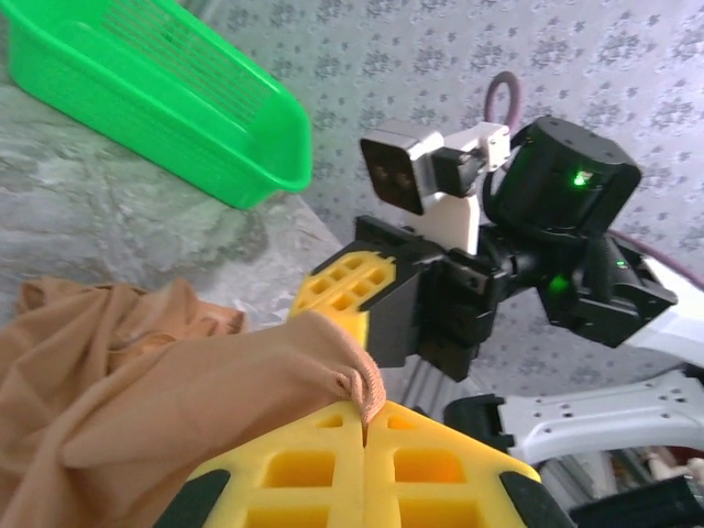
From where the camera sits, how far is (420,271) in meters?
0.223

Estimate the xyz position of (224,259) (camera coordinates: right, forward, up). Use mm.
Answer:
(-164, 534, 7)

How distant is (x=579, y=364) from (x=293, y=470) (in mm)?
795

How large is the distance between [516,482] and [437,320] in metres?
0.184

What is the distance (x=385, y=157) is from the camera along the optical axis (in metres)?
0.224

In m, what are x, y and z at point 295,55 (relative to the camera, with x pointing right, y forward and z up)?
(-0.107, 0.737, 0.359)

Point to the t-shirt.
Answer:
(154, 385)

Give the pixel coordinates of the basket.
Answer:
(165, 94)

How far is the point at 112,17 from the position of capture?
597mm

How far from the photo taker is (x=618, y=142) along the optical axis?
61.6cm

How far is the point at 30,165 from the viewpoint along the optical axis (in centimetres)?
41.8

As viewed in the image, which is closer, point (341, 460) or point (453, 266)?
point (341, 460)

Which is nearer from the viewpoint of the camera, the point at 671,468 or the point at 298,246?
the point at 298,246

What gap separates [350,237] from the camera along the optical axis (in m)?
0.819

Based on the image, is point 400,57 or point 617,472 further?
point 617,472

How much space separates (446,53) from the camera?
0.654 metres

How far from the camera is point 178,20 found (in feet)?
2.010

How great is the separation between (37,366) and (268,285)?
0.301 metres

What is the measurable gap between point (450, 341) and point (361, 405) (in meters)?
0.163
